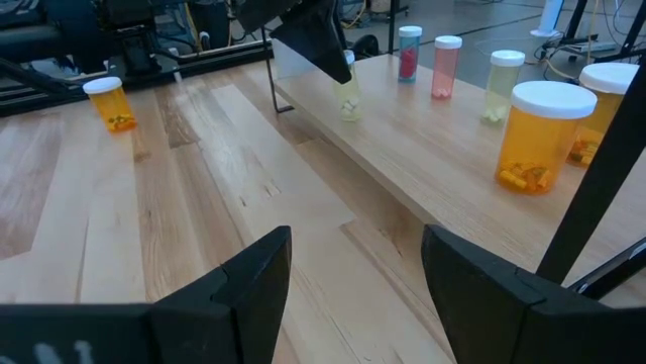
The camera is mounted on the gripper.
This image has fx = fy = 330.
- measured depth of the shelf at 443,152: 27.7 cm.
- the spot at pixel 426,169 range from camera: 26.0 cm.
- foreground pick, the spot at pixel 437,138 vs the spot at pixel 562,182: The spot at pixel 562,182.
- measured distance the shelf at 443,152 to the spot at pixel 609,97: 11.3 cm.
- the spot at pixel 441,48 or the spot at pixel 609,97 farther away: The spot at pixel 441,48.
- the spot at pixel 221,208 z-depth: 31.2 cm.
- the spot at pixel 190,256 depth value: 26.6 cm.
